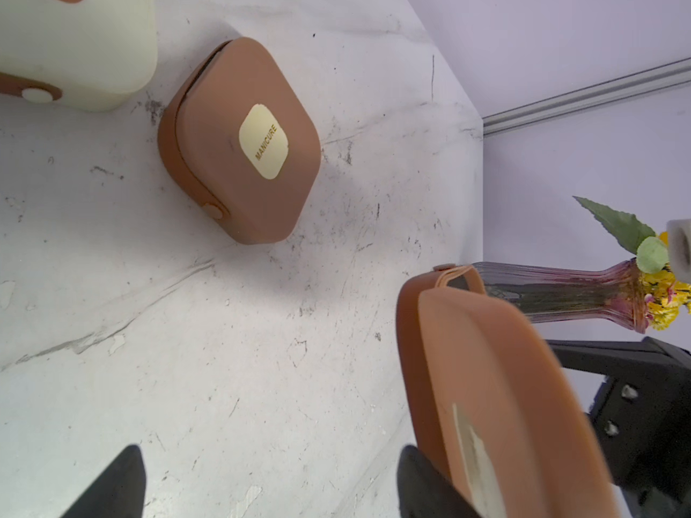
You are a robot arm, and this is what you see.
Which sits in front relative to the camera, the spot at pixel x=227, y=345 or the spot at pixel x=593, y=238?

The spot at pixel x=227, y=345

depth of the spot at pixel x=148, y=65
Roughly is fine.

17 cm

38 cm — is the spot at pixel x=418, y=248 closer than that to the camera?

No

